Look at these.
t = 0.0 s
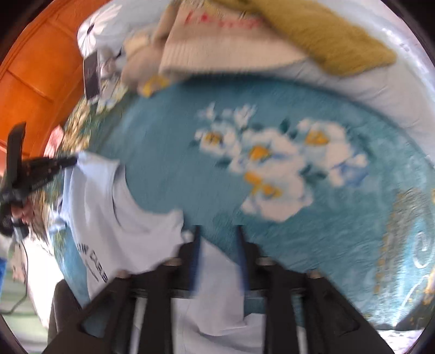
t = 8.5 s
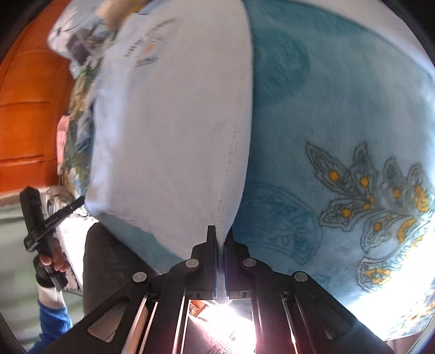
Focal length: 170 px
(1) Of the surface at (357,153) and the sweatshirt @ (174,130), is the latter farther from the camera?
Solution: yes
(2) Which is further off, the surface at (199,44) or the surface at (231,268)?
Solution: the surface at (199,44)
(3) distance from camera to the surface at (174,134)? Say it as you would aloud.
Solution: seventeen centimetres
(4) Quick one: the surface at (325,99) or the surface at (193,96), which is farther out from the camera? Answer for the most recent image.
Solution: the surface at (193,96)
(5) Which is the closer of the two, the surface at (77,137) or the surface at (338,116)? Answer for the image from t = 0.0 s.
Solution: the surface at (338,116)
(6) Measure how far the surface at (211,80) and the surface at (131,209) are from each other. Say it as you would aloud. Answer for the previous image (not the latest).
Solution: eighteen centimetres
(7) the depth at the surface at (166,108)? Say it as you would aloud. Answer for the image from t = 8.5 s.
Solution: seventeen centimetres
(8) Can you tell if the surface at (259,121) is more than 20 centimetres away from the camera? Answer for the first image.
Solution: no
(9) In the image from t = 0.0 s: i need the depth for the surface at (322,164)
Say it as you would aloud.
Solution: twelve centimetres
